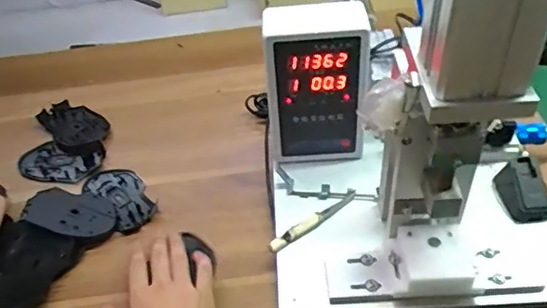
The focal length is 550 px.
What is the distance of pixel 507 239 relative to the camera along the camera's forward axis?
1.846 ft

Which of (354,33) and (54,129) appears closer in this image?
(354,33)

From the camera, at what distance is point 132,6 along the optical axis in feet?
3.43

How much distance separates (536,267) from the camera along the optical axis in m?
0.54

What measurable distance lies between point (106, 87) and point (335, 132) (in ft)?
1.27

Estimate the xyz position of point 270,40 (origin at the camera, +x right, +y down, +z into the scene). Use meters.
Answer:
(-0.003, -0.113, 0.549)

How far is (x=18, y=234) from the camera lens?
604 millimetres

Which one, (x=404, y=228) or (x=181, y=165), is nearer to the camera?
(x=404, y=228)

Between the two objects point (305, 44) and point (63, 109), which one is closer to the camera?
point (305, 44)

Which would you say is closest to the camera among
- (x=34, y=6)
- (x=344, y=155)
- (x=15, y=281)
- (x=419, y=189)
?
(x=419, y=189)

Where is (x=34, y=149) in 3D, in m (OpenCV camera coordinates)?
(-0.318, -0.006, 0.724)

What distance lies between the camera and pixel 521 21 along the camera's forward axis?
0.33m

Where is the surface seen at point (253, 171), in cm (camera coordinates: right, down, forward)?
(-2.4, 2.2, 67.3)

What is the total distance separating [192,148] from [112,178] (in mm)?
112

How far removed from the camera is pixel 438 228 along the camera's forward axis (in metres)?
0.52

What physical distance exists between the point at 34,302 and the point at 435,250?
41.0 centimetres

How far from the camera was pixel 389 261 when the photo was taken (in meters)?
0.53

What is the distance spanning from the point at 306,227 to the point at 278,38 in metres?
0.20

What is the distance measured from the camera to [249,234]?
616 mm

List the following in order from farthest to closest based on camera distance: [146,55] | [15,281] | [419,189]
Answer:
[146,55], [15,281], [419,189]

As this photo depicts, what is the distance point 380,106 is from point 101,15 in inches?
30.10

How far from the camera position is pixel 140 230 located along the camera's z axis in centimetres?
62.6

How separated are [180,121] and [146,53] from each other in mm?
176
